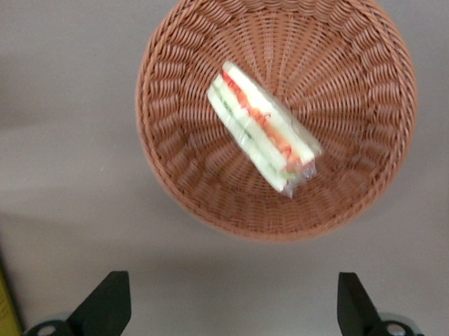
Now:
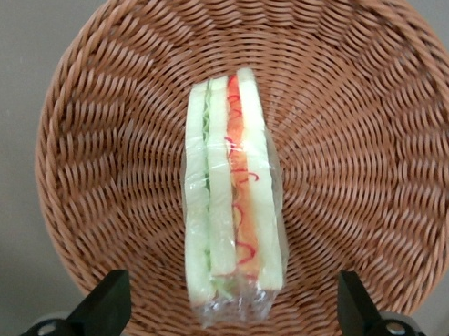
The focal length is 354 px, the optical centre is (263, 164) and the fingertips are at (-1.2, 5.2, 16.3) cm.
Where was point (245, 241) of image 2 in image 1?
[283, 147]
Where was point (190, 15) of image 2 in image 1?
[199, 28]
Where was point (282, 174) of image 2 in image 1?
[288, 103]
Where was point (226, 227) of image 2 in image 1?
[270, 148]
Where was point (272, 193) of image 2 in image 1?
[282, 116]
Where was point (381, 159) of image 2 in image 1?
[354, 73]
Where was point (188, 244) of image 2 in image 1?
[259, 168]
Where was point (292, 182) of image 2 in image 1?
[298, 103]
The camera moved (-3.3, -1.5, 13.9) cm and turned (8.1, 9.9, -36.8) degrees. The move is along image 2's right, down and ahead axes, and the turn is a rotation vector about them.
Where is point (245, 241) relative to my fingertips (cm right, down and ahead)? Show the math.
In image 1: (283, 147)
Lens distortion: small
Corrected for the turn = (283, 147) rotated by (-8.1, -9.9, 36.8) degrees = (216, 190)
Disparity in y = 190 - 241 = -51 px
Pixels from centre = 190 - 164 = 26 px
Depth = (focal length * move down - pixels from centre * move ahead) / disparity = (354 * (-1.5) - 26 * 13.9) / (-51) = (-531 - 361.4) / (-51) = -892.4 / (-51) = 17.5 cm
Right of the camera = (x - centre x) * depth / focal length = (245 - 263) * 17.5 / 354 = -0.9 cm
Down from the camera = (y - centre y) * depth / focal length = (241 - 164) * 17.5 / 354 = 3.8 cm
From the fingertips = (right, down, depth) - fingertips = (-0.9, 3.8, 17.5) - (-1.2, 5.2, 16.3) = (0.3, -1.4, 1.2) cm
Between the fingers? maybe
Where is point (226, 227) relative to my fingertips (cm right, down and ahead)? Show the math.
In image 1: (270, 148)
Lens distortion: small
Corrected for the turn = (270, 148) rotated by (-8.1, -9.9, 36.8) degrees = (205, 183)
Disparity in y = 183 - 227 = -44 px
Pixels from centre = 183 - 164 = 19 px
Depth = (focal length * move down - pixels from centre * move ahead) / disparity = (354 * (-1.5) - 19 * 13.9) / (-44) = (-531 - 264.1) / (-44) = -795.1 / (-44) = 18.1 cm
Right of the camera = (x - centre x) * depth / focal length = (226 - 263) * 18.1 / 354 = -1.9 cm
Down from the camera = (y - centre y) * depth / focal length = (227 - 164) * 18.1 / 354 = 3.2 cm
From the fingertips = (right, down, depth) - fingertips = (-1.9, 3.2, 18.1) - (-1.2, 5.2, 16.3) = (-0.7, -2.0, 1.8) cm
Between the fingers? no
